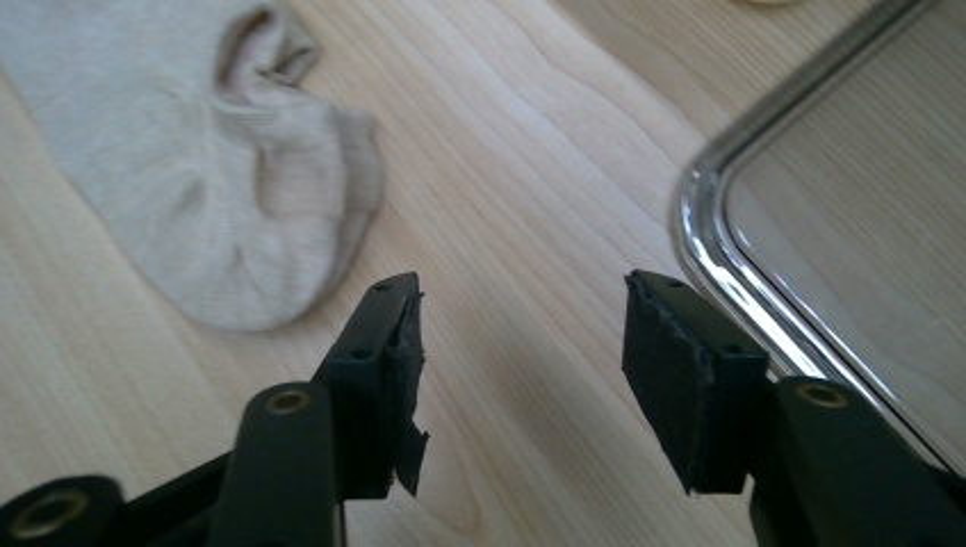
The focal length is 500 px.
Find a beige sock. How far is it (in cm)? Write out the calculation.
Pixel: (222, 167)
Endpoints: (90, 203), (307, 37)
Size in pixels = sqrt((307 - 90)**2 + (203 - 37)**2) = 273 px
Actual size ~ 8.8 cm
Distance = focal length * actual size / size in pixels = 500 * 8.8 / 273 = 16.1 cm
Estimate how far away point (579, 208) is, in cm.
15.2
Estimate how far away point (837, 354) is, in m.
0.14
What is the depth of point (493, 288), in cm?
14.9
